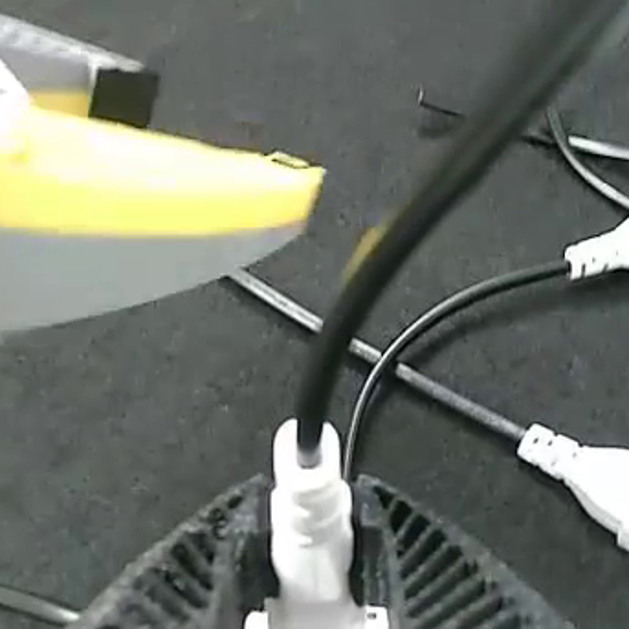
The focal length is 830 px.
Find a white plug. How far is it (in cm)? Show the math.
Pixel: (312, 552)
Edge pixels: (270, 537), (352, 528)
Apparent size = sqrt((352 - 270)^2 + (537 - 528)^2) = 82 px
True size ≈ 1.2 cm
Distance from the camera = focal length * true size / apparent size = 830 * 1.2 / 82 = 12.1 cm
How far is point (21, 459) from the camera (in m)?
0.24
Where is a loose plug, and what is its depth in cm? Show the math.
Pixel: (609, 485)
Edge pixels: (600, 525), (620, 447)
Apparent size = sqrt((620 - 600)^2 + (525 - 447)^2) = 81 px
True size ≈ 2.1 cm
Distance from the camera = focal length * true size / apparent size = 830 * 2.1 / 81 = 21.5 cm
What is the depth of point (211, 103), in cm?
30.6
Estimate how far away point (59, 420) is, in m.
0.24
